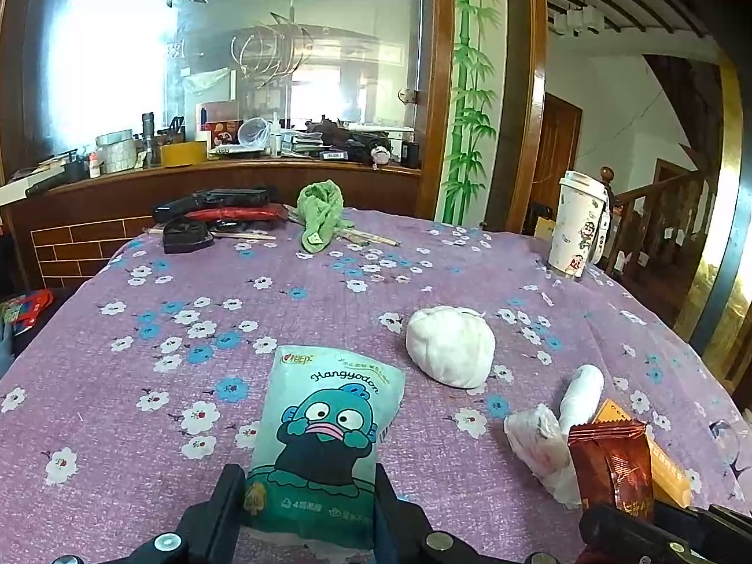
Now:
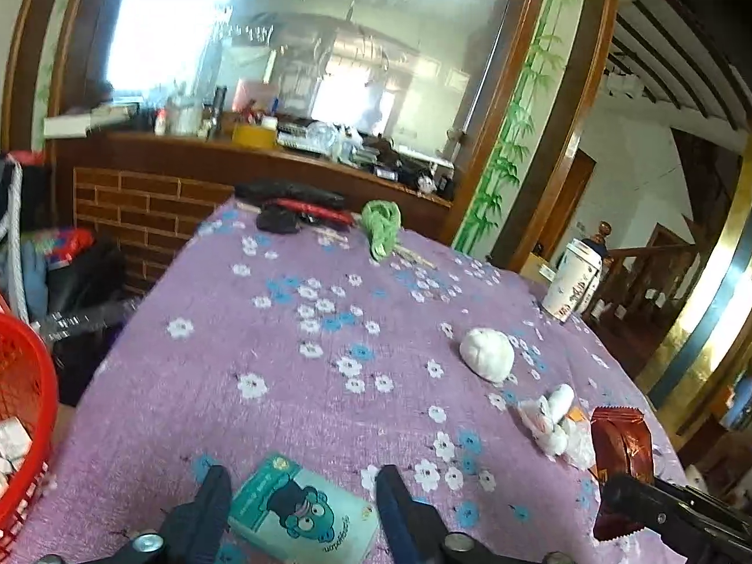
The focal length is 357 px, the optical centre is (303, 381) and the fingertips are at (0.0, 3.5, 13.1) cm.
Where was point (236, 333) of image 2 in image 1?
[70, 394]
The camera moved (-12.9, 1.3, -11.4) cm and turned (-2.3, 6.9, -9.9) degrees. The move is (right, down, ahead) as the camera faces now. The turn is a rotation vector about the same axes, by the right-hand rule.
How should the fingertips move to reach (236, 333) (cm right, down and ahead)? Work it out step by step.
In image 1: (70, 394)
Lens distortion: too large to triangulate
Depth by eye ≈ 30.7 cm
Right of the camera ≈ -5.9 cm
Down from the camera ≈ -4.2 cm
Offset = (right, down, depth) - fingertips = (-5.9, -4.2, 30.7) - (0.0, 3.5, 13.1) = (-5.9, -7.7, 17.6) cm
Would closing now pinch that exact spot? no
